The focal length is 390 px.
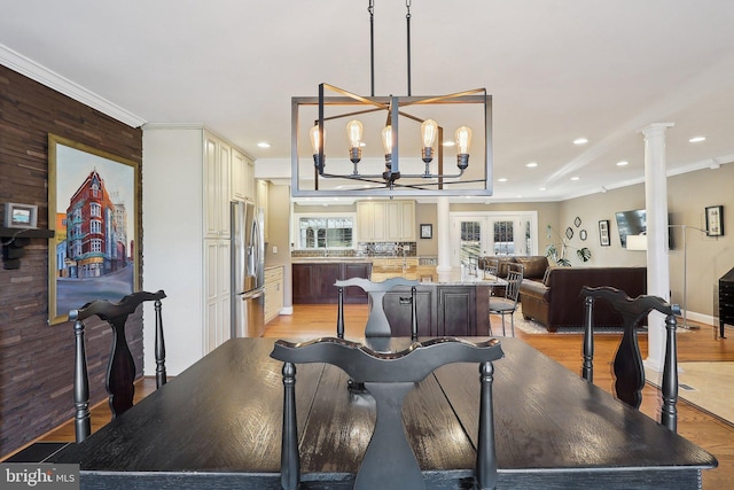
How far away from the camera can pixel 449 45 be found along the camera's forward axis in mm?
2158

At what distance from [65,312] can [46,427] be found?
2.37 feet

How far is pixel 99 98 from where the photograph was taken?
2.88m

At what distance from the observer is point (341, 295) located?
7.75 ft

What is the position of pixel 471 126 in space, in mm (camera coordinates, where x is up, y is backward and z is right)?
(1106, -3650, 983)

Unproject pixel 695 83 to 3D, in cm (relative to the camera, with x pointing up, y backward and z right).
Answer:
(112, -269, 227)

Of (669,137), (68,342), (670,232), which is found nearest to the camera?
(68,342)

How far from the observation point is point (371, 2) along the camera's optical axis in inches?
62.7

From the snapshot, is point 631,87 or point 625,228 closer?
point 631,87

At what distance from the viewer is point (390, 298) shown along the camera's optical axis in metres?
4.34

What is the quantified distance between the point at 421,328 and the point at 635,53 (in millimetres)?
3031

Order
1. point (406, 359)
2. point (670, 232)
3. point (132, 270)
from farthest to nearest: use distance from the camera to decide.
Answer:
1. point (670, 232)
2. point (132, 270)
3. point (406, 359)

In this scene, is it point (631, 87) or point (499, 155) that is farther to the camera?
point (499, 155)

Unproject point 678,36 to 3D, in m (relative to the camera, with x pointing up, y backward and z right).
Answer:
(1.11, -2.07, 1.66)

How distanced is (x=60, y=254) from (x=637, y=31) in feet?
12.1

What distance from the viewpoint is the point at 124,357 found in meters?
1.56

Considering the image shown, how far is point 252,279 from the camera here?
14.7 ft

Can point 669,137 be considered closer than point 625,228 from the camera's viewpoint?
Yes

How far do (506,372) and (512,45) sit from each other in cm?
174

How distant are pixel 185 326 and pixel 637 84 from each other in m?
4.09

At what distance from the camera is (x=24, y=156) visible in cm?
238

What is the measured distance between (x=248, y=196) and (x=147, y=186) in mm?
1379

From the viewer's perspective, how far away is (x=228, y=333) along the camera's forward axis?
4121 mm
